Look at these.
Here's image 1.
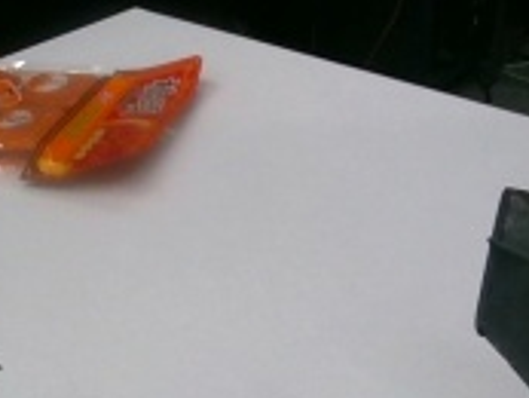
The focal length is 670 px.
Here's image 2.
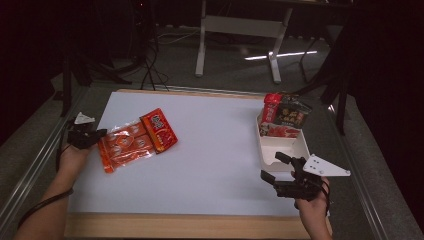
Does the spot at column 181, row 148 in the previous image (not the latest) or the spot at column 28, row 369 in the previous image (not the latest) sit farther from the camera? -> The spot at column 181, row 148 in the previous image (not the latest) is further.
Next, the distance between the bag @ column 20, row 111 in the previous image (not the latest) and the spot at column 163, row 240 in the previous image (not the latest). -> Roughly 19.4 centimeters.
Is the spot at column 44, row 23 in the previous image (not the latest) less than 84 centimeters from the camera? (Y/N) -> N
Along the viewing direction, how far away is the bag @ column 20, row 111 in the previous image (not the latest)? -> Its depth is about 50.5 centimeters.
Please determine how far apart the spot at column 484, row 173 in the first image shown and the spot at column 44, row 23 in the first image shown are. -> My estimate is 120.7 centimeters.
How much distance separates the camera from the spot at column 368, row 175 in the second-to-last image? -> It's about 45.8 centimeters away.
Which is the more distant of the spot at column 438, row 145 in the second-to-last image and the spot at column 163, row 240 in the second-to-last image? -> The more distant is the spot at column 438, row 145 in the second-to-last image.
